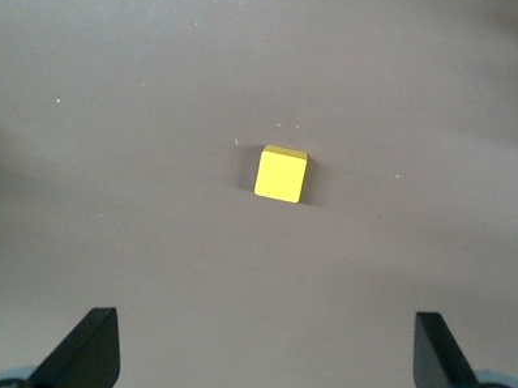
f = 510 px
grip width for the yellow block seen at x=282, y=167	5.0 cm.
estimated depth of the yellow block seen at x=282, y=167	54.9 cm.
